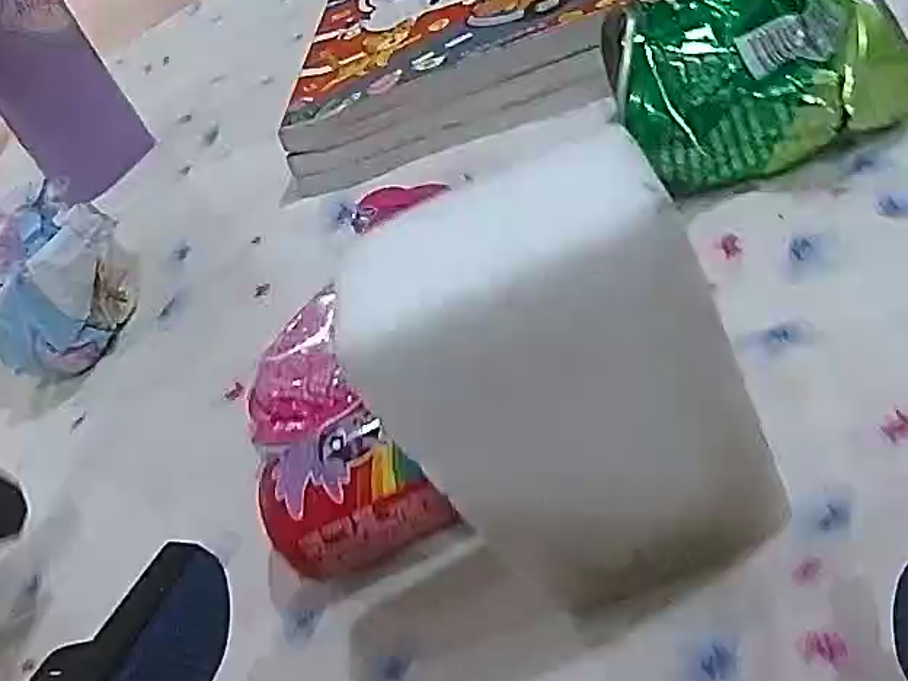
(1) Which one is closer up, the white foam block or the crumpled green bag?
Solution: the white foam block
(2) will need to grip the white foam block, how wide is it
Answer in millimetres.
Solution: 50 mm
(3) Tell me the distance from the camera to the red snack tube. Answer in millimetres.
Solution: 181 mm
